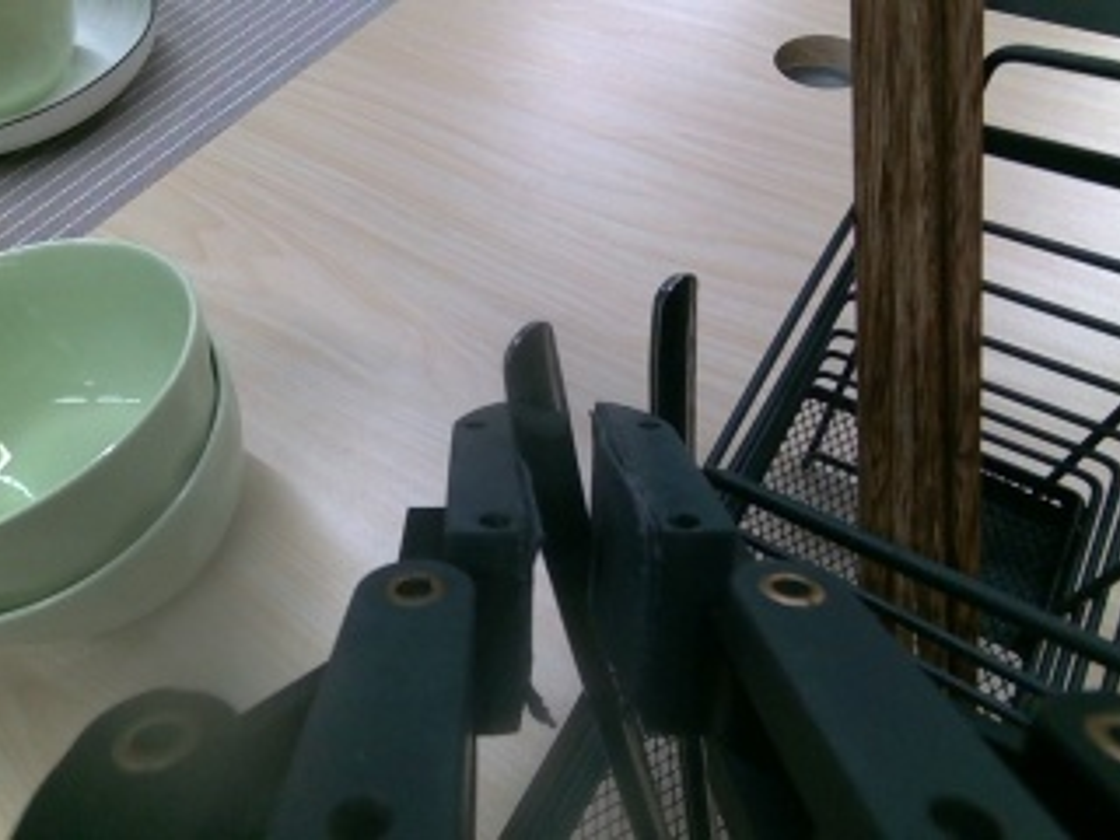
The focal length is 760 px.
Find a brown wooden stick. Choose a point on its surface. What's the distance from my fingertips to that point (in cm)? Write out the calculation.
Where the fingertips would meet: at (548, 462), depth ≈ 11.2 cm
Brown wooden stick: at (915, 36), depth ≈ 14.3 cm
Ahead = object depth - fingertip depth = 14.3 - 11.2 = 3.1 cm
Right of the fingertips ≈ 7.2 cm
Down from the fingertips ≈ -7.9 cm
Total distance = √(ahead² + right² + down²) = √(3.1² + 7.2² + (-7.9)²) = 11.1 cm
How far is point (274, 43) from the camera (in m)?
0.451
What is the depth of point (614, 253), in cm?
32.9
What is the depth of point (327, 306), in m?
0.326
